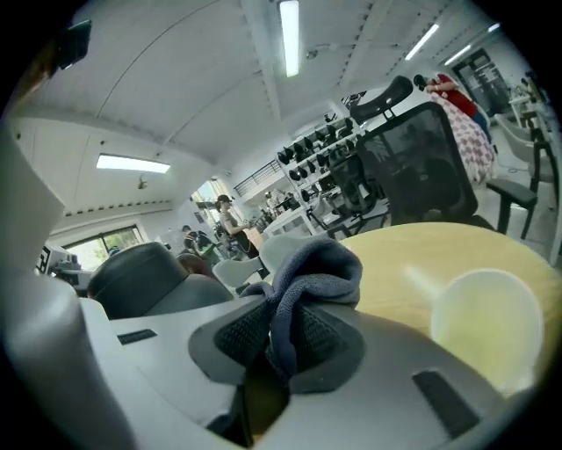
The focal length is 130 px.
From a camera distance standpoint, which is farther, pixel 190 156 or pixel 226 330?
pixel 190 156

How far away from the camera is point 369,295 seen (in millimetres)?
165

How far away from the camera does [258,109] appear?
7.137 feet

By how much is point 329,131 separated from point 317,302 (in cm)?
303.8

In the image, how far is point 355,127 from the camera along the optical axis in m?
2.174

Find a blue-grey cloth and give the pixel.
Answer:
(309, 277)

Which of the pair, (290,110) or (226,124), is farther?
(290,110)

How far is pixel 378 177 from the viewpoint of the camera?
587 millimetres

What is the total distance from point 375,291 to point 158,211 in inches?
170.68

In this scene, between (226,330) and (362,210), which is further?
(362,210)

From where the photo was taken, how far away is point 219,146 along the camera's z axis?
2657 mm

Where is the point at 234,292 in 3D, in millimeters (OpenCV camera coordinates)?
(-299, 414, 789)

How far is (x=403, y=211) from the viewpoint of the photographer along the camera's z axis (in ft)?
1.774

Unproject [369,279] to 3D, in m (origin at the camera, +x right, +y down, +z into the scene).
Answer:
(0.150, 0.085, 0.192)

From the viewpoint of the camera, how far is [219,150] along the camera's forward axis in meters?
2.797

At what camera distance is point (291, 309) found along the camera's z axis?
0.082 meters

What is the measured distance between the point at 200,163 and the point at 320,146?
270.3 cm

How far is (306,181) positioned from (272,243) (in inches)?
80.44
